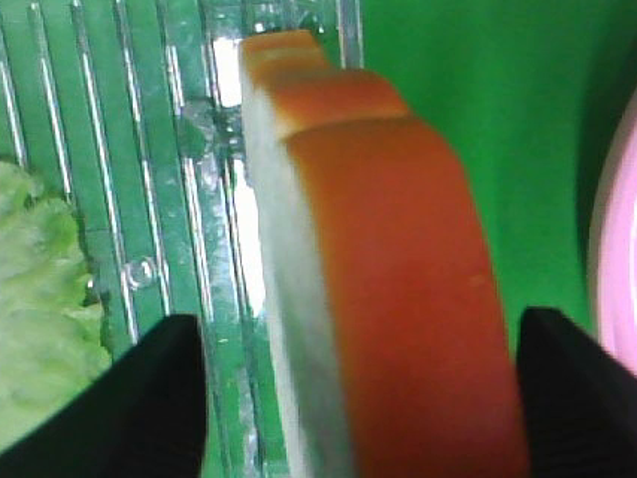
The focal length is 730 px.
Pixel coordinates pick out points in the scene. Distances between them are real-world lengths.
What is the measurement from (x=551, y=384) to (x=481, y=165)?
11.2 cm

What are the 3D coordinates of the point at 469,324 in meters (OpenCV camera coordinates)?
(0.016, 0.009, 0.080)

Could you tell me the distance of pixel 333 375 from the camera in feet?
0.275

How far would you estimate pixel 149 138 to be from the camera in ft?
0.674

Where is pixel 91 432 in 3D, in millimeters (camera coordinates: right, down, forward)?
(-25, 21, 86)

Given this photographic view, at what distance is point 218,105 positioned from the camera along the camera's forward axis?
0.662 feet

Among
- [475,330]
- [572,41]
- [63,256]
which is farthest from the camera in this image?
[63,256]

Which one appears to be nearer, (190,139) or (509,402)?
(509,402)

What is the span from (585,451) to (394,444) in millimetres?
28

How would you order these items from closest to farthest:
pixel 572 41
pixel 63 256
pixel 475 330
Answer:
pixel 475 330 → pixel 572 41 → pixel 63 256

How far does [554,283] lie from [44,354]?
148 millimetres

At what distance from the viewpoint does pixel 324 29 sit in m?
0.193

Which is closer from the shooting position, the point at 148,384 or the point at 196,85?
the point at 148,384

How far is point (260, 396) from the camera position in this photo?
229 mm

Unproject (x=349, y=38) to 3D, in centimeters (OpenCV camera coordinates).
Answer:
(0.8, -5.4, 19.4)

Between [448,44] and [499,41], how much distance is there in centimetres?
1.4

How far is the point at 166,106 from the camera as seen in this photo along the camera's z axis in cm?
20.3

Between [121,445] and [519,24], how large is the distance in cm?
15.4

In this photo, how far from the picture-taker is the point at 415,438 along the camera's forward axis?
80mm

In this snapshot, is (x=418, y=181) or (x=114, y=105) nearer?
(x=418, y=181)

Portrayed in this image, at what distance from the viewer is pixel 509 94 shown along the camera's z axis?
0.652 ft

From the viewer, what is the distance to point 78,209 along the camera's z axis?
0.213 meters
